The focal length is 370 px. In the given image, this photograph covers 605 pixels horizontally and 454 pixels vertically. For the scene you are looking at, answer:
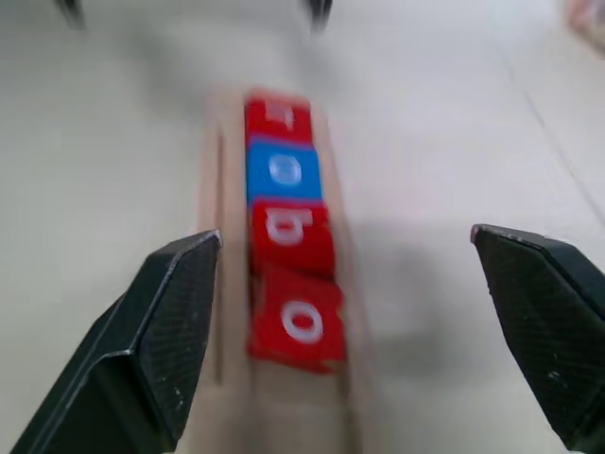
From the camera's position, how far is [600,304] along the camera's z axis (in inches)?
2.40

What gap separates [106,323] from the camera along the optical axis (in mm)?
62

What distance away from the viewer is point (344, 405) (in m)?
0.120

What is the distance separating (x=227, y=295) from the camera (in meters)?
0.127

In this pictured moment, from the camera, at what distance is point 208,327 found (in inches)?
3.55

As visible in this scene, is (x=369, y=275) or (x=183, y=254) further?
(x=369, y=275)

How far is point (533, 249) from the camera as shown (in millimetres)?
78

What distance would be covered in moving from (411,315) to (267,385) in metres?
0.061

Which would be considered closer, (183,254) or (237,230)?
(183,254)

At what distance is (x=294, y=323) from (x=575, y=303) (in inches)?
3.01

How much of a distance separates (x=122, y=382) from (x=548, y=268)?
0.261ft

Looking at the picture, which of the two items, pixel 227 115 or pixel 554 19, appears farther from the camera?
pixel 554 19

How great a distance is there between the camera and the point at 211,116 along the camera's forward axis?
175 mm

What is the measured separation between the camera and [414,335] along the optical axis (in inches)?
5.39

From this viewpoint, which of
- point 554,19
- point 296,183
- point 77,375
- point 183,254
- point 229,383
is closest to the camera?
point 77,375

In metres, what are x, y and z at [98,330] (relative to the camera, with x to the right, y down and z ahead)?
(-0.033, 0.017, 0.061)

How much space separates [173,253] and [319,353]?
6.4 centimetres

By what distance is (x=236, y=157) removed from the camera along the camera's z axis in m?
0.165

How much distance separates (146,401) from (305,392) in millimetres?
68

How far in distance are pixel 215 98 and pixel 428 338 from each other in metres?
0.144

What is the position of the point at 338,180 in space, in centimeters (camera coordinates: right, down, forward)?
(1.9, -2.2, 17.5)

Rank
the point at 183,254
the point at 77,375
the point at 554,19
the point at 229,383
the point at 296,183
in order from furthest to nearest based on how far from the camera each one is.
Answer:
the point at 554,19 → the point at 296,183 → the point at 229,383 → the point at 183,254 → the point at 77,375

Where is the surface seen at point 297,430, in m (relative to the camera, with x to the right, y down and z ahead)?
(0.000, 0.062, 0.112)
